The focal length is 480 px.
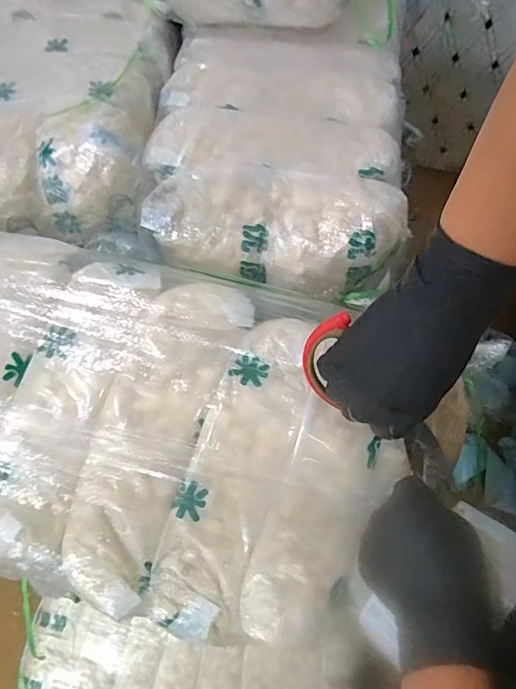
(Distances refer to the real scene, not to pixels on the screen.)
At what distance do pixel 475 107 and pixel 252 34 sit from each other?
1.24 metres

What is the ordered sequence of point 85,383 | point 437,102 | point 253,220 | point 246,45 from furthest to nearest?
point 437,102
point 246,45
point 253,220
point 85,383

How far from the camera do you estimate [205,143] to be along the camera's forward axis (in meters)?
0.52

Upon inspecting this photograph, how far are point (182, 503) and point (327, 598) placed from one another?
0.444 ft

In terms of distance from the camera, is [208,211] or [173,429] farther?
[208,211]

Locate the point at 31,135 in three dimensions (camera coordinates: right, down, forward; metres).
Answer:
(-0.235, -0.215, 0.541)

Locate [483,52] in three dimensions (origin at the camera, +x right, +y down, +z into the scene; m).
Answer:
(0.643, -0.818, 1.385)

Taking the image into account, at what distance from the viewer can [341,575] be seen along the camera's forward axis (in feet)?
1.17

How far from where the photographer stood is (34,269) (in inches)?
17.15

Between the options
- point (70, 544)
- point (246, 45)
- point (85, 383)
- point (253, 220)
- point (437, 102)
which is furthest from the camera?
point (437, 102)

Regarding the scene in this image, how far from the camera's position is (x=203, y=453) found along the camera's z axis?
1.212 ft

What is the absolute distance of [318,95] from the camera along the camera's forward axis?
56.2 cm

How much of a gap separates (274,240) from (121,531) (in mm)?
304

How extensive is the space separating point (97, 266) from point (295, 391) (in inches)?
8.15

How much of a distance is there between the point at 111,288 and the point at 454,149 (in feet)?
5.17

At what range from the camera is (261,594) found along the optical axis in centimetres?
34.9

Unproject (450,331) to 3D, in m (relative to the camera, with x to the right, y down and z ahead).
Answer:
(0.119, -0.007, 0.287)

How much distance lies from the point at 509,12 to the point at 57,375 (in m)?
1.50

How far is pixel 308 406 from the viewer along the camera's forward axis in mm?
378

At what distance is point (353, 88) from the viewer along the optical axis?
21.90 inches

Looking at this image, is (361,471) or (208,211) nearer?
(361,471)

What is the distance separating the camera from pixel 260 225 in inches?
19.53

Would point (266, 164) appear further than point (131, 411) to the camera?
Yes
